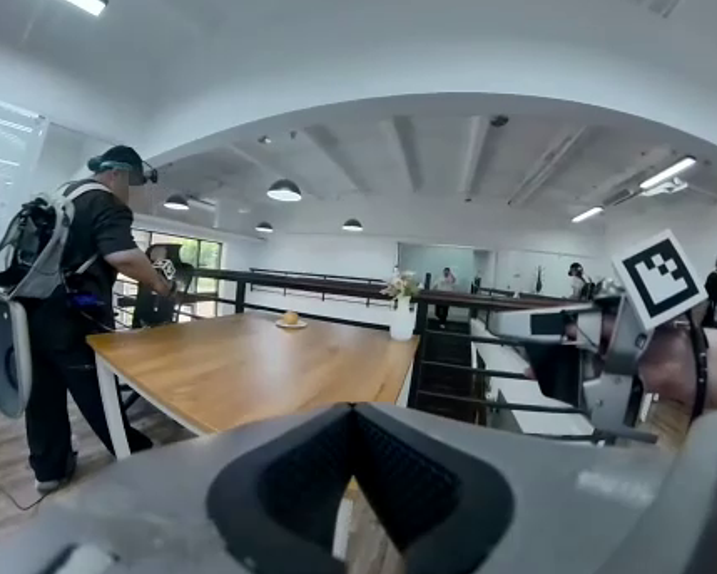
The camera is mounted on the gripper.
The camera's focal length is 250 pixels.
In this picture, how far from the camera is the food? Don't guess: give "can't see it" if it isn't shown. about 122 cm
Please tell me the depth of the spot at (221, 399) as seen from the camera. about 49 cm
From where this photo was taken, how far away is the spot at (443, 208)? about 679 cm
